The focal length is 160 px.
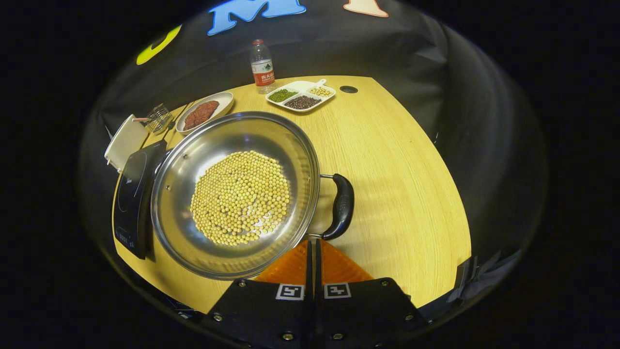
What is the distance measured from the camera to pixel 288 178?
0.220 metres

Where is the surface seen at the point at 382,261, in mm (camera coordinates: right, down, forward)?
(95, 126, 165)

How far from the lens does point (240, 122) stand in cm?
23.8

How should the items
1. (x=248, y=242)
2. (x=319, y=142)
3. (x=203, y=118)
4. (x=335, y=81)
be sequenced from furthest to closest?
(x=335, y=81) → (x=203, y=118) → (x=319, y=142) → (x=248, y=242)

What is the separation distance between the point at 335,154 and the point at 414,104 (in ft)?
1.842

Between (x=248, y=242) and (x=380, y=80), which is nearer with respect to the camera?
(x=248, y=242)

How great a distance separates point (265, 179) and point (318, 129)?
0.158 metres

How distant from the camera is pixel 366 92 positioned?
0.386 m

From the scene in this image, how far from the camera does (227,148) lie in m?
0.254

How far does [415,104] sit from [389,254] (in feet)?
2.196

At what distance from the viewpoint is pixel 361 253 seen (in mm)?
175

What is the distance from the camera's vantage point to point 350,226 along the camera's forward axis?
0.643 ft

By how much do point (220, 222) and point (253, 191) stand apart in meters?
0.076

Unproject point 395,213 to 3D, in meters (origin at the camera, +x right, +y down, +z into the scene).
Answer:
(0.124, 0.058, 0.201)

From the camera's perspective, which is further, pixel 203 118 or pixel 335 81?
pixel 335 81

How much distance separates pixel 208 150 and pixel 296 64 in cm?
46.7

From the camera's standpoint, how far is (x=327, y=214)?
0.208 meters

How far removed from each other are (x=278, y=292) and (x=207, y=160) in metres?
0.279

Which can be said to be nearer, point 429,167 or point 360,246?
point 360,246

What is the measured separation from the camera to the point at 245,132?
24.5cm

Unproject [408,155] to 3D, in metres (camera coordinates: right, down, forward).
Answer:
(0.186, -0.050, 0.255)

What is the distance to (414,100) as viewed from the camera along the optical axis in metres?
0.477

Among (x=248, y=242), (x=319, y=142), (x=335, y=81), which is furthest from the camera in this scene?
(x=335, y=81)
